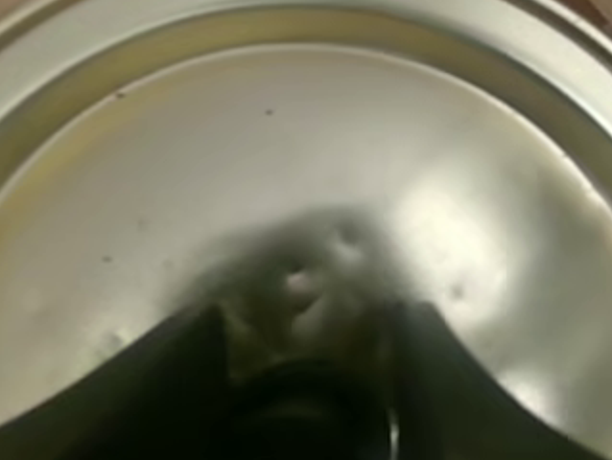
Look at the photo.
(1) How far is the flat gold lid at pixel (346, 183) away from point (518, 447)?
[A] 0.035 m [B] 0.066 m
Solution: [B]
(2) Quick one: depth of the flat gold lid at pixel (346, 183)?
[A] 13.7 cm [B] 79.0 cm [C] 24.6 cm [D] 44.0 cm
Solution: [A]
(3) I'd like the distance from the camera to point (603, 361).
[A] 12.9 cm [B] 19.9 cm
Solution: [A]
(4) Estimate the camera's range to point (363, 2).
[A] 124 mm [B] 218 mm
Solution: [A]
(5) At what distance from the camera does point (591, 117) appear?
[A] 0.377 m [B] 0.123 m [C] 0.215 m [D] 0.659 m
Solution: [B]
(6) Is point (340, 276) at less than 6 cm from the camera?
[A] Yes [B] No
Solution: [B]
